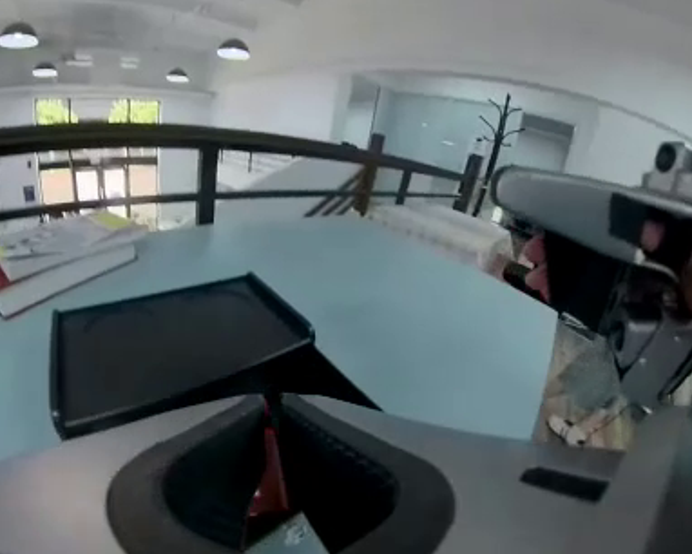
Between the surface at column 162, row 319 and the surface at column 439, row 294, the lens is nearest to the surface at column 162, row 319.
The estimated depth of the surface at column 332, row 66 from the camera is 376.5 cm.
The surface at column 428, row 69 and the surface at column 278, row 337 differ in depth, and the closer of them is the surface at column 278, row 337.
